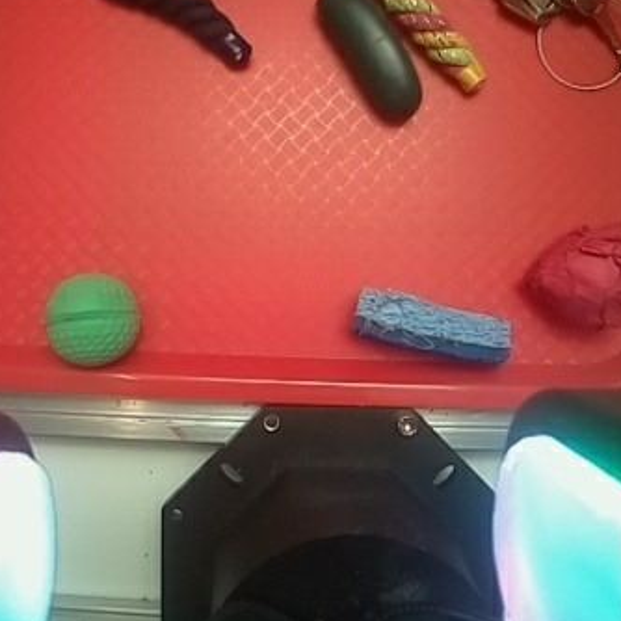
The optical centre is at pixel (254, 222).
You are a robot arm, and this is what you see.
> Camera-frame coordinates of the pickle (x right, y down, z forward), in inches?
2.0, -3.0, 10.8
